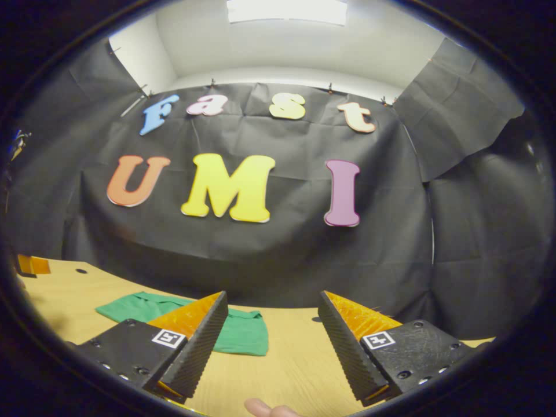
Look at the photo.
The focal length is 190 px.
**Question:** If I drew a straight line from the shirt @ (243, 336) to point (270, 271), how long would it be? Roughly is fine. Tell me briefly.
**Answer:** My estimate is 13 inches.

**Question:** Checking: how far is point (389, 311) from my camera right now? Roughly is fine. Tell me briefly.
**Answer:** Close to 21 inches.

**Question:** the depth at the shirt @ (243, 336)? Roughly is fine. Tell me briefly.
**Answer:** Approximately 13 inches.

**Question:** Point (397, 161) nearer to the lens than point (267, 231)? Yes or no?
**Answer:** No

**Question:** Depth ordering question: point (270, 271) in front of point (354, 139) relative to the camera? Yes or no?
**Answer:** Yes

